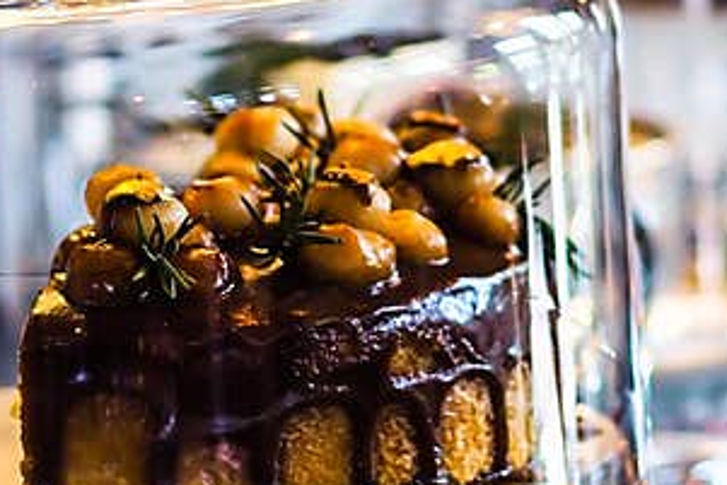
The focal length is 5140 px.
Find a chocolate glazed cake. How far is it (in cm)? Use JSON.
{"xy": [281, 339], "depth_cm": 122.5}
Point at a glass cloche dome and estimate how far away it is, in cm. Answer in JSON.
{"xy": [119, 254], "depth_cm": 122.4}
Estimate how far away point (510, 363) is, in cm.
127.9
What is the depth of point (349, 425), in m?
1.23
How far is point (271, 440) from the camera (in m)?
1.23
